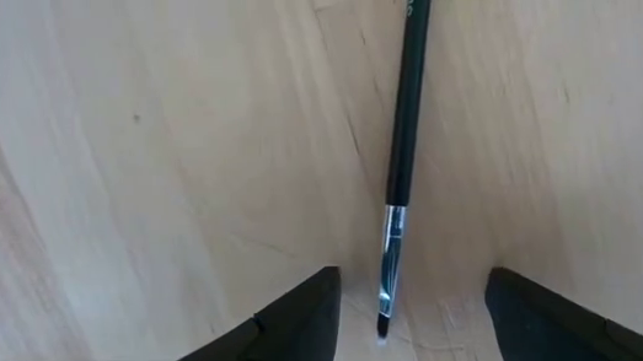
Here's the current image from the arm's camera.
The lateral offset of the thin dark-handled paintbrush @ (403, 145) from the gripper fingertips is 0.2 in to the left.
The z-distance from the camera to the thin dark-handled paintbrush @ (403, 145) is 3.9 in.
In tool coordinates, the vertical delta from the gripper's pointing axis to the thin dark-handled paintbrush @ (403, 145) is 1.5 in up.
